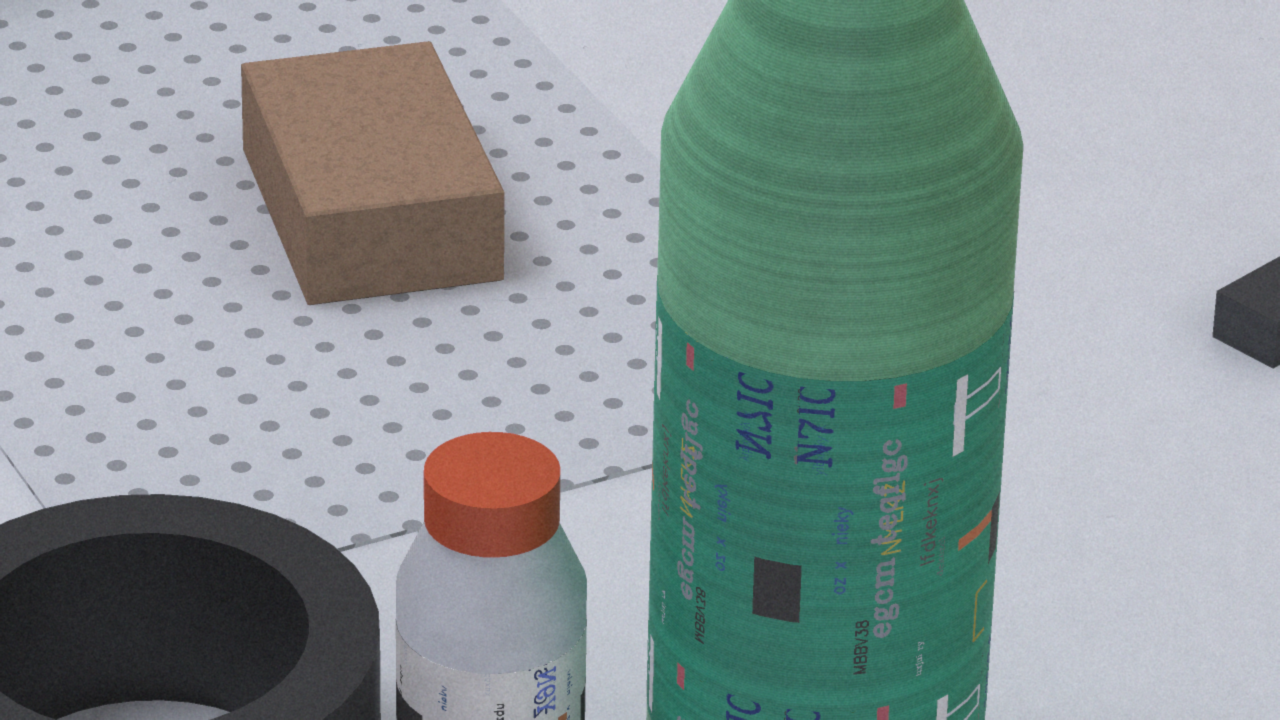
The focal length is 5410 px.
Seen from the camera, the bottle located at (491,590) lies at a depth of 118 cm.
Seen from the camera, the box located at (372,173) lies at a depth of 142 cm.
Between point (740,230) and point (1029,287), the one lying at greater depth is point (1029,287).
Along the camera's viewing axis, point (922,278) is 111 cm out.
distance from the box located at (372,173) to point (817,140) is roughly 34 cm
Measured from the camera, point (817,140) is 110 cm away.
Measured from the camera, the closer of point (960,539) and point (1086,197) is point (960,539).
